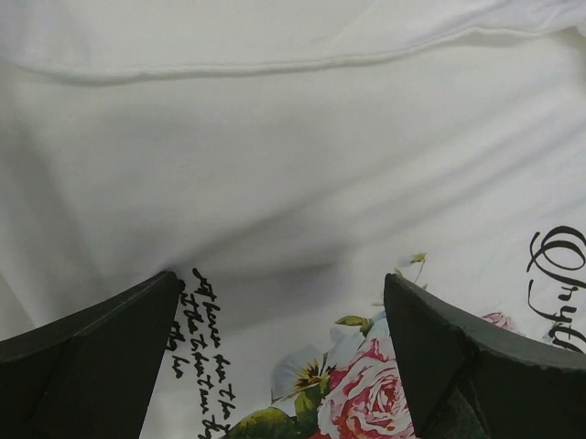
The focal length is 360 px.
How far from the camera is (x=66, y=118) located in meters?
0.13

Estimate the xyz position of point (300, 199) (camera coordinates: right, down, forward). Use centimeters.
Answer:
(0.1, -1.0, 16.1)

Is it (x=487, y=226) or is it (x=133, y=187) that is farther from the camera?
(x=487, y=226)

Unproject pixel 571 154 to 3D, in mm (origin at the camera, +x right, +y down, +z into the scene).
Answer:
(160, -40, 206)

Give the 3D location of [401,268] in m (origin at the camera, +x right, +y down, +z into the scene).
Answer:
(0.053, 0.024, 0.185)

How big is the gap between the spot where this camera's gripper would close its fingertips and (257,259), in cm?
1.8

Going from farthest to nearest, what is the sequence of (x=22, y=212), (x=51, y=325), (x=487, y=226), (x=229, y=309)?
(x=487, y=226)
(x=229, y=309)
(x=22, y=212)
(x=51, y=325)

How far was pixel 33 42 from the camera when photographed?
11.9cm

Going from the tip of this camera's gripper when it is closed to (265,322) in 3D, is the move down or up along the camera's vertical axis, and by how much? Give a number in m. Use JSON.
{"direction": "down", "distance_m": 0.023}

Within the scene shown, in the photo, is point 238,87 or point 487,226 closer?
point 238,87

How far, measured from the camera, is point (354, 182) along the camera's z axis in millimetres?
167

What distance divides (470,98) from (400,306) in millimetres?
117

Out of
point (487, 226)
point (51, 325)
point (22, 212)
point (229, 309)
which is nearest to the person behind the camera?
point (51, 325)

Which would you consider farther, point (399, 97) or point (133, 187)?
point (399, 97)

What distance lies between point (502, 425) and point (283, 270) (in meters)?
0.11

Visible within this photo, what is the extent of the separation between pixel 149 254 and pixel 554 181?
0.729 feet

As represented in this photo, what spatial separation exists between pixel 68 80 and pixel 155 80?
0.03 m

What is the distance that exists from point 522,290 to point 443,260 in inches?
2.63

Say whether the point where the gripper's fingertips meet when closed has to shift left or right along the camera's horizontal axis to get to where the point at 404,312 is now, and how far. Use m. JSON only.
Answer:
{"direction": "right", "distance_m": 0.044}

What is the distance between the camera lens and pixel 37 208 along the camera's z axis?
13.0 cm

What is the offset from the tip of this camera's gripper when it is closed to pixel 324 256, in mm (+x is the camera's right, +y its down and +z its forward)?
(20, -8, 22)

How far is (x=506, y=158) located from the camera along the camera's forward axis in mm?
192

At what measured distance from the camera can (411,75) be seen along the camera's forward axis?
0.540 feet

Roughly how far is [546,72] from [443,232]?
0.334 feet

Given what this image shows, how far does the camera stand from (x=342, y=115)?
0.16 meters

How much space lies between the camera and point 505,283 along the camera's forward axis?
211mm

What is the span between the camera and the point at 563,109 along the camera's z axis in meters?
0.20
